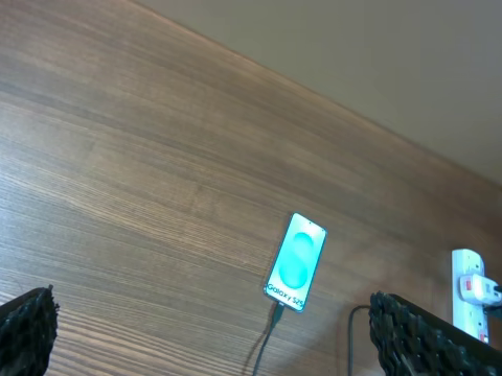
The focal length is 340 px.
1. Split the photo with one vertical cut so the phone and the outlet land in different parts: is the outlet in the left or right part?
Right
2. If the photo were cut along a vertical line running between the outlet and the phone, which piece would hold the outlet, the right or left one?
Right
